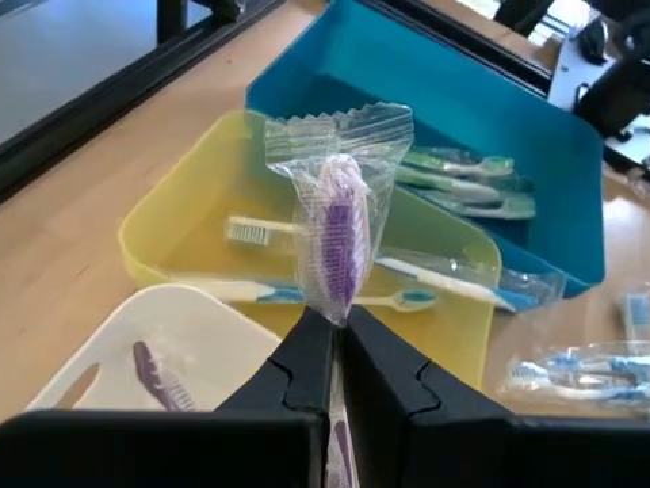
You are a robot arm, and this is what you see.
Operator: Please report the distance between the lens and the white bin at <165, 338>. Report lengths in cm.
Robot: 18.2
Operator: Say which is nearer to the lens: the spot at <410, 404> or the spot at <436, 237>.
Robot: spot at <410, 404>
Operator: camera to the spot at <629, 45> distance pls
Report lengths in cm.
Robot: 44.1
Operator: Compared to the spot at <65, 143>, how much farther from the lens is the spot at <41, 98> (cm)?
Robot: 106.2
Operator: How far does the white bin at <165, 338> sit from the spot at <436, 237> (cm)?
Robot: 17.4
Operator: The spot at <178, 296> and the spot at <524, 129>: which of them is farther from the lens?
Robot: spot at <524, 129>
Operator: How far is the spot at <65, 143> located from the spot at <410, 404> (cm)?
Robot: 29.6
